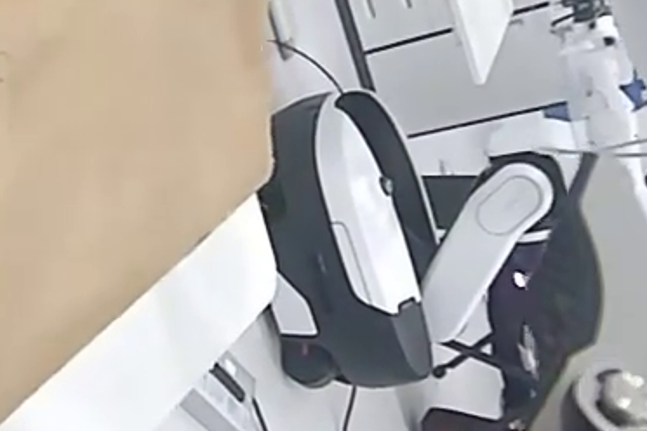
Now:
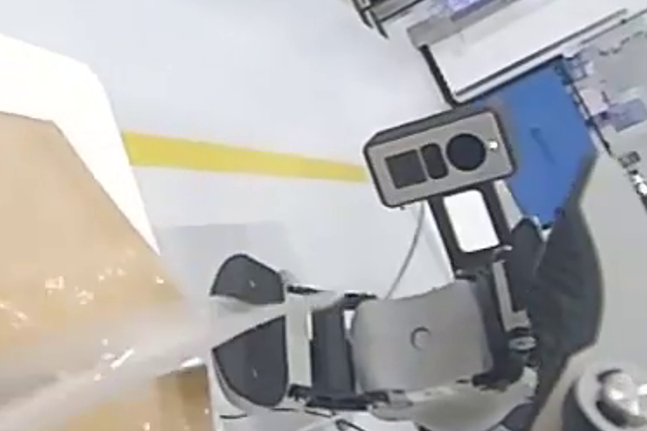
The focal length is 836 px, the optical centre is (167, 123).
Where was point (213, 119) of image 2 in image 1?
out of view
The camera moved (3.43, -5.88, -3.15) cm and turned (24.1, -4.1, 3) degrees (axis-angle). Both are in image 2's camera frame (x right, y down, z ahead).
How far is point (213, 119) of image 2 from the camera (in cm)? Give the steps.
Same point in image 1: out of view, so can't triangulate
Depth by eye: about 263.7 cm
